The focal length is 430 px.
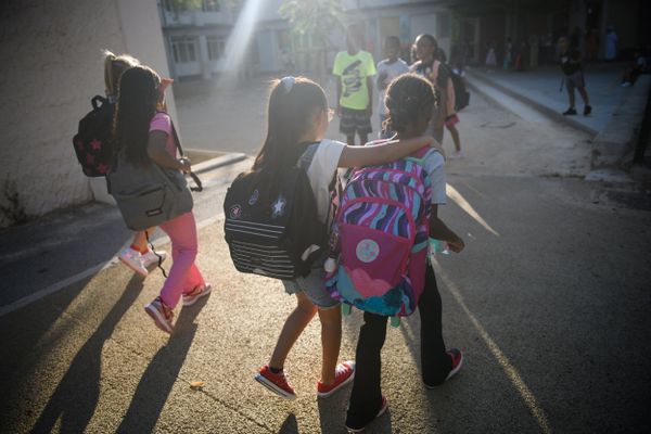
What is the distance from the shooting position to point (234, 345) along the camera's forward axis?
2.97 meters

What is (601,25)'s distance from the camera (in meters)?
21.8

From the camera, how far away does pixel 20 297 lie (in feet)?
12.3

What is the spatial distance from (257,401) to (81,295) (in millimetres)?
2105

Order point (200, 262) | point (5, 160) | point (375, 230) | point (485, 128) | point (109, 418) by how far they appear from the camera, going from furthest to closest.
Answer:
point (485, 128)
point (5, 160)
point (200, 262)
point (109, 418)
point (375, 230)

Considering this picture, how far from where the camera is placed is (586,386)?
2398 millimetres

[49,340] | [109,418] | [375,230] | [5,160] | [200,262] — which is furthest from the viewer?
[5,160]

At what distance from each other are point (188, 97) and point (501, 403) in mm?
21655

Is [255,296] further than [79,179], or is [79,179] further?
[79,179]

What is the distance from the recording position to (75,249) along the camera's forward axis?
4641 mm

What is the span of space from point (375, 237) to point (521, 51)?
75.3ft

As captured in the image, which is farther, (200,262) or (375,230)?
(200,262)

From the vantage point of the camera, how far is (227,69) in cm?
3525

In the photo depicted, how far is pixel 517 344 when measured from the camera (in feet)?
9.11

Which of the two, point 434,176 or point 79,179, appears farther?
point 79,179

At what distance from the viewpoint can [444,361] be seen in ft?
7.98

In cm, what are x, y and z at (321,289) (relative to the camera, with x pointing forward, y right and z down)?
(210, -2, 35)

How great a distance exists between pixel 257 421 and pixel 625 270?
3092 millimetres

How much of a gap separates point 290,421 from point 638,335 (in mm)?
2243

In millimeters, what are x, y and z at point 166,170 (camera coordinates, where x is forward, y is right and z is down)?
(2971, -1087, -315)

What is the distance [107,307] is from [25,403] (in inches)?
39.1

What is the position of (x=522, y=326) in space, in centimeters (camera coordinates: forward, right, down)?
(295, 133, 74)

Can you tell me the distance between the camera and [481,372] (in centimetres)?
258
